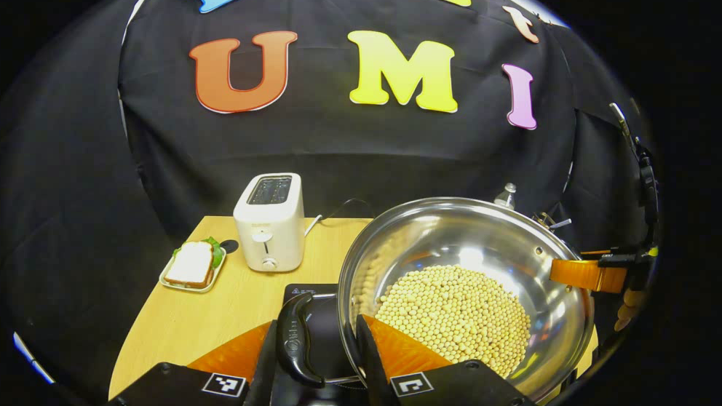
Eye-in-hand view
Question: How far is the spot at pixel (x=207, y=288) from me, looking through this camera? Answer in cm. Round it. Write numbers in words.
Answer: thirty-six centimetres

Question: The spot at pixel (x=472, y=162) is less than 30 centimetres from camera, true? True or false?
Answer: false

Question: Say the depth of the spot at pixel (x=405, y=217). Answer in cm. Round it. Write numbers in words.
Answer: twenty-two centimetres

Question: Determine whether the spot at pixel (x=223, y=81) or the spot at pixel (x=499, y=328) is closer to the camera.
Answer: the spot at pixel (x=499, y=328)

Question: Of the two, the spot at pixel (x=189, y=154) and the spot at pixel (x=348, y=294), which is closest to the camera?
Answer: the spot at pixel (x=348, y=294)

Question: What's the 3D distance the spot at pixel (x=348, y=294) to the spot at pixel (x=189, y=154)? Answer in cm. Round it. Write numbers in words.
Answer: seventy-one centimetres

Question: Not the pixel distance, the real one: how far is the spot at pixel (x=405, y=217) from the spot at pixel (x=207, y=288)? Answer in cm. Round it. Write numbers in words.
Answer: forty-one centimetres

